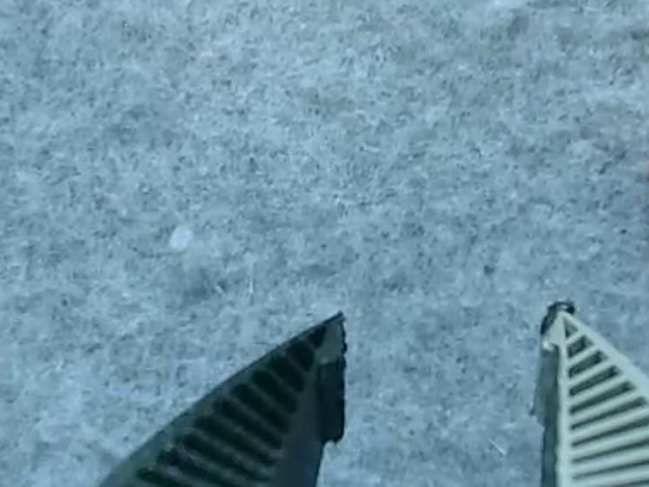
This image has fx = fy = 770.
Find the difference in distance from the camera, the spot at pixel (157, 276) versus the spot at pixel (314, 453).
~2.0 in

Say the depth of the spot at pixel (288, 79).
~6.5 in

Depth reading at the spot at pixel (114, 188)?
~6.7 in

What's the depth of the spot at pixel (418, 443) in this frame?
~5.7 in

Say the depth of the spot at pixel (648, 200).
~5.6 in

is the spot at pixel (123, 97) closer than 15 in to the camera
yes

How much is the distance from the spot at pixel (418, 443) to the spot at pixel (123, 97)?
~3.9 in

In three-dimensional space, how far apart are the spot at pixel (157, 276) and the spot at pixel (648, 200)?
~3.9 in

